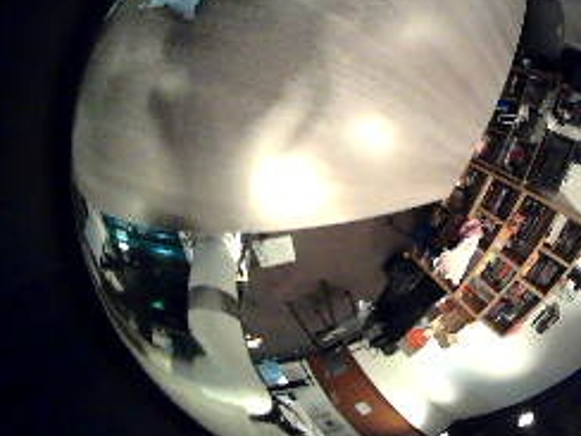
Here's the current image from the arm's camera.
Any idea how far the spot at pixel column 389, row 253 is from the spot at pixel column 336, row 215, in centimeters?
Best guess: 190.0 centimeters.
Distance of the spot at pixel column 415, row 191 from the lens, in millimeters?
Roughly 312 millimeters from the viewpoint.
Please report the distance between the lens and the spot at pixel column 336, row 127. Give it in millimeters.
Around 213 millimeters.
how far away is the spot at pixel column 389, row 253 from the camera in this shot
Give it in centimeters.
The spot at pixel column 389, row 253 sits about 187.6 centimeters away.
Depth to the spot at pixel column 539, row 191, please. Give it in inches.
19.5 inches.
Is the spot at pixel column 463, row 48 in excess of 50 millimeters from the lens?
Yep.
